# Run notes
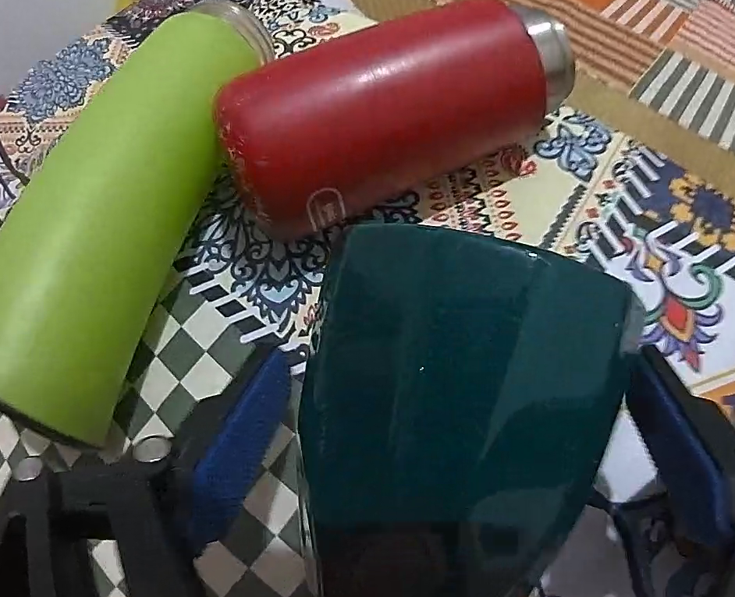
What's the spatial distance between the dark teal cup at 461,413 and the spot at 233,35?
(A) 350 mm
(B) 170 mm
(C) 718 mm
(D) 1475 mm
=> (B) 170 mm
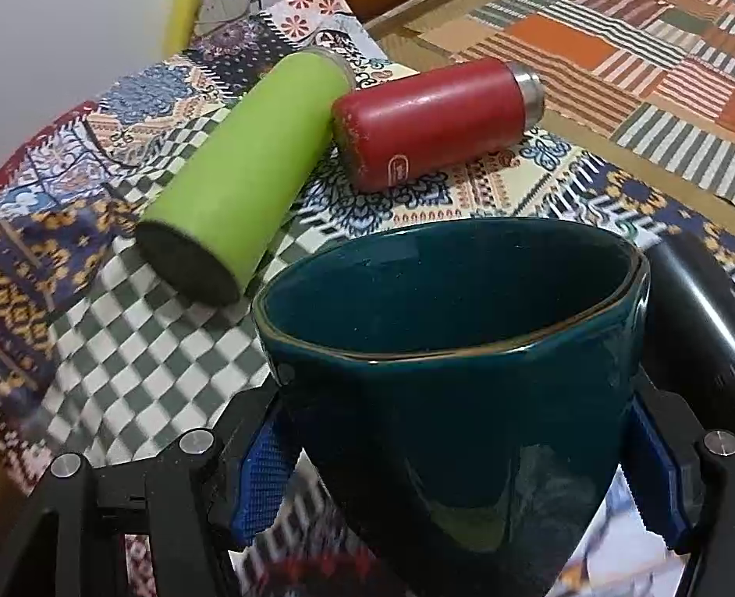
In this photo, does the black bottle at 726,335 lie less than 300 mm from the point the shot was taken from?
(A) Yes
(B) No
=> (A) Yes
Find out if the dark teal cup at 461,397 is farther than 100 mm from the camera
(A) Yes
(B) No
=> (B) No
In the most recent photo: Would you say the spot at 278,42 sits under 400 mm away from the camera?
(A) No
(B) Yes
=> (A) No
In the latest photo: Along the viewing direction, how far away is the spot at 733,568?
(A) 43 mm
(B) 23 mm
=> (A) 43 mm
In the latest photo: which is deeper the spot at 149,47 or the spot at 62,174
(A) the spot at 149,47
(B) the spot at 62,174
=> (A) the spot at 149,47
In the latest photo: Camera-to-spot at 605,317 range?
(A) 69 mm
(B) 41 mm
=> (A) 69 mm
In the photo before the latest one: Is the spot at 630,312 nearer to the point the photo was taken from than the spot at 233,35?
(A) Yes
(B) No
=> (A) Yes
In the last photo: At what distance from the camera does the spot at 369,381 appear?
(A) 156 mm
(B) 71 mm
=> (B) 71 mm
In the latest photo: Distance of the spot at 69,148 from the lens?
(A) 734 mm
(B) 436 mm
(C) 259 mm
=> (B) 436 mm
